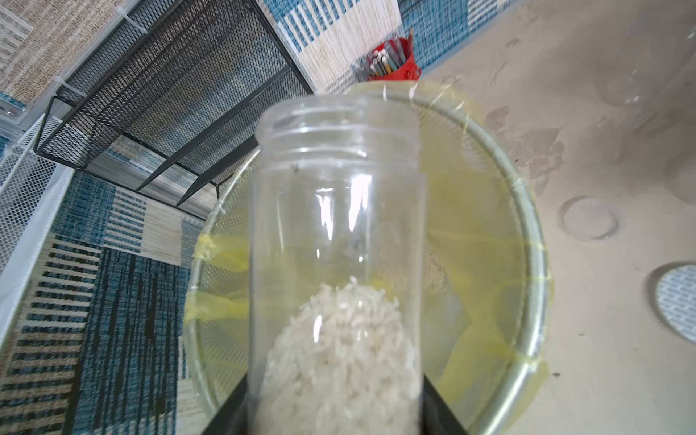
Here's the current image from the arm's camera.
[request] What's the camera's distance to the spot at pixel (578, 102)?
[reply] Approx. 0.365 m.
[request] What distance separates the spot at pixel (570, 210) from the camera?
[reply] Approx. 0.331 m.
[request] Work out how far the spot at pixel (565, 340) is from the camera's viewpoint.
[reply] Approx. 0.296 m.
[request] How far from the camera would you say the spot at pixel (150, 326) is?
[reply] Approx. 0.404 m.
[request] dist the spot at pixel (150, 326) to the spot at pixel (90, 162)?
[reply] Approx. 0.289 m.
